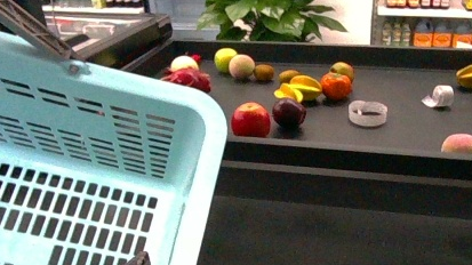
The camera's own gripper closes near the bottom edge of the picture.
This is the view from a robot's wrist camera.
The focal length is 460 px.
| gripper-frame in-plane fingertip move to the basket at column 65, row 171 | Left 9.7 inches, down 6.9 inches. |
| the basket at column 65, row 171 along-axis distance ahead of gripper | 12.8 inches. |
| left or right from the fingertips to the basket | Left. |
